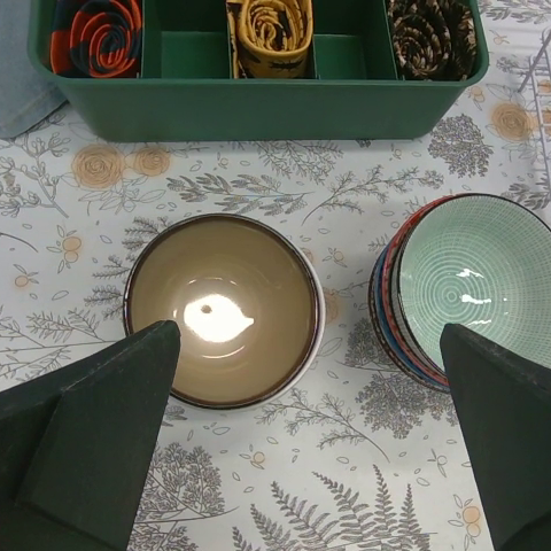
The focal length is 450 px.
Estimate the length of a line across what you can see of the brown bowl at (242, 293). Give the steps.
True span: about 11.3 cm
Edges: (166, 229), (287, 389)
Apparent span = sqrt((287 - 166)^2 + (389 - 229)^2) = 201 px
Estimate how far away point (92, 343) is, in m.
0.314
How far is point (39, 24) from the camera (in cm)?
28.1
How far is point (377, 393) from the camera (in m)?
0.330
